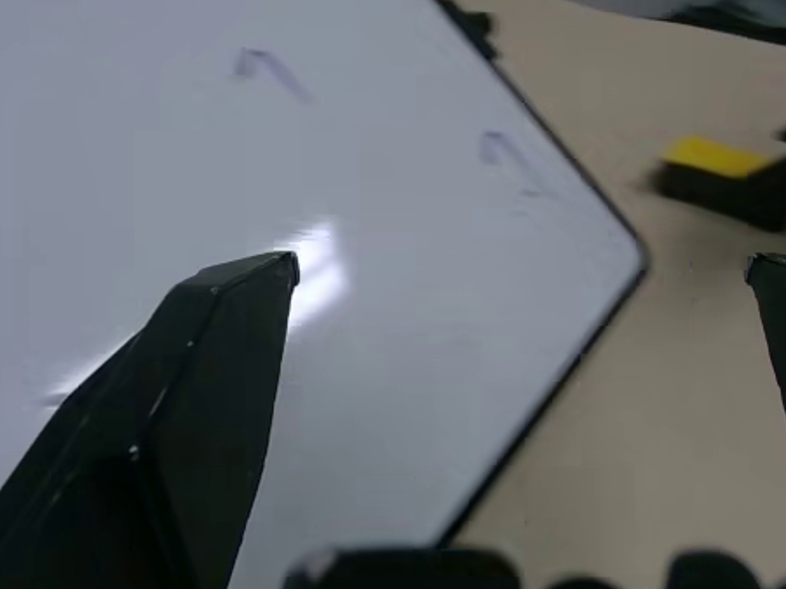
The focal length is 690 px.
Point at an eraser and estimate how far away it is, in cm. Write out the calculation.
Pixel: (717, 157)
Opposite edges: (670, 146), (762, 168)
Size in pixels = √((762 - 670)² + (168 - 146)²) = 95 px
True size ≈ 4.4 cm
Depth = focal length × true size / size in pixels = 690 × 4.4 / 95 = 32.0 cm
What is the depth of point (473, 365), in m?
0.203
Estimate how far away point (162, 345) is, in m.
0.069
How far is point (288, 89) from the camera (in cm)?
21.5
